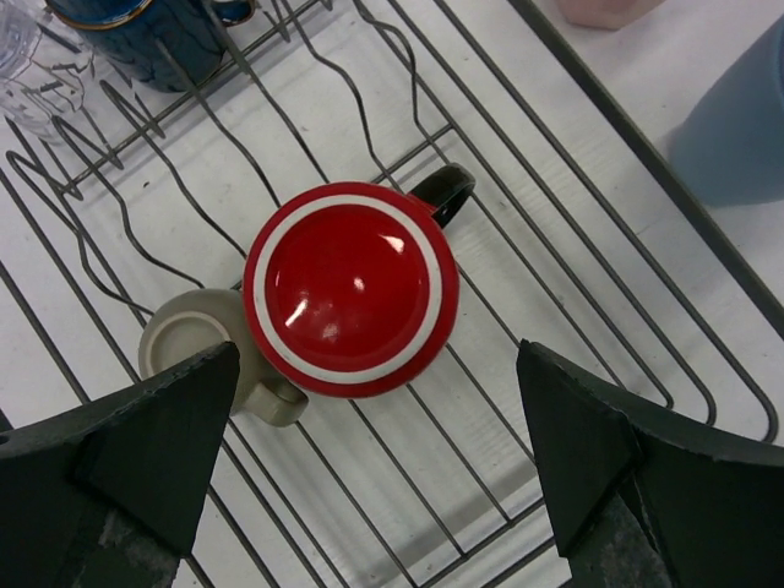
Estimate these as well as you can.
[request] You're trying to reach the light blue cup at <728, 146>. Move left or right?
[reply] Right, judging by the image.
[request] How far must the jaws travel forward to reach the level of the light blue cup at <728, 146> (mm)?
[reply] Close to 109 mm.
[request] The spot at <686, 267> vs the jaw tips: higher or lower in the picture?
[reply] The spot at <686, 267> is higher in the picture.
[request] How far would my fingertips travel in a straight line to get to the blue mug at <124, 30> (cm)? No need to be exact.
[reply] About 20 cm straight-line.
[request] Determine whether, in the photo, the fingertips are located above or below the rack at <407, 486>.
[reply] In the photo, the fingertips are above the rack at <407, 486>.
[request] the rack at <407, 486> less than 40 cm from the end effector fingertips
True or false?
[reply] true
